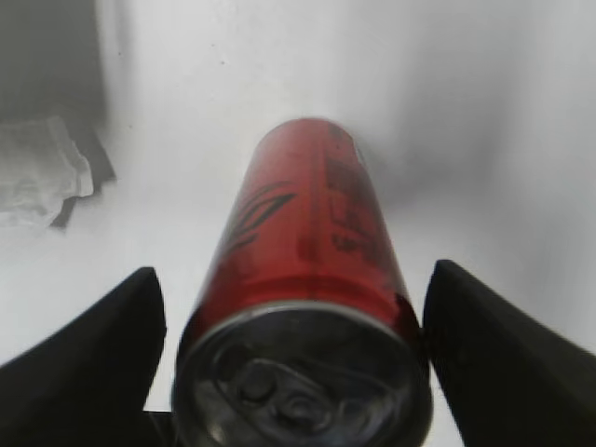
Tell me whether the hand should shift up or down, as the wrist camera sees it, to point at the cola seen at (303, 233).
up
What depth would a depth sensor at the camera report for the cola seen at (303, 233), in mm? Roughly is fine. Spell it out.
one hundred six millimetres
